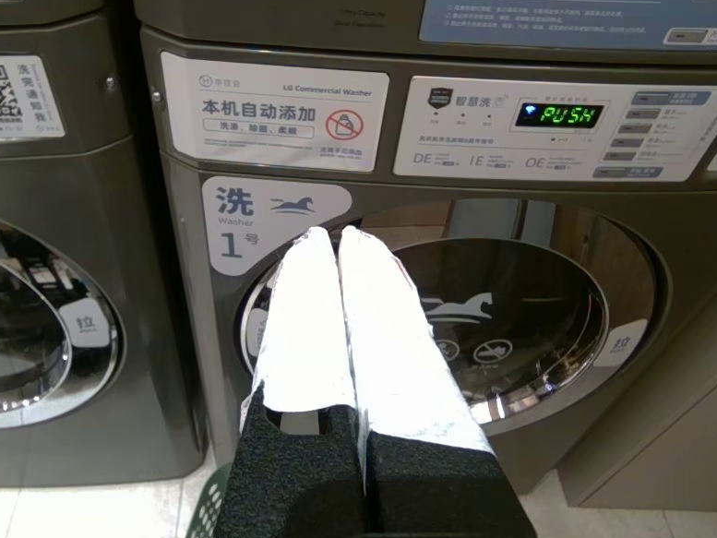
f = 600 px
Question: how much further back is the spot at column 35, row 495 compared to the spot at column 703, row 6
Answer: 0.675 m

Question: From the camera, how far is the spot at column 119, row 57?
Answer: 0.524 m

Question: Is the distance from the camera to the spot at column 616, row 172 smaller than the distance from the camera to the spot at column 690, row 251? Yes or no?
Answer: yes

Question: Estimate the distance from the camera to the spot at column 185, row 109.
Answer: 0.514 m

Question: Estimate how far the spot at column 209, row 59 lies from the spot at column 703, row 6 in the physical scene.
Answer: 0.371 m

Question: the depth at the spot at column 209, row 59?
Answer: 0.475 m

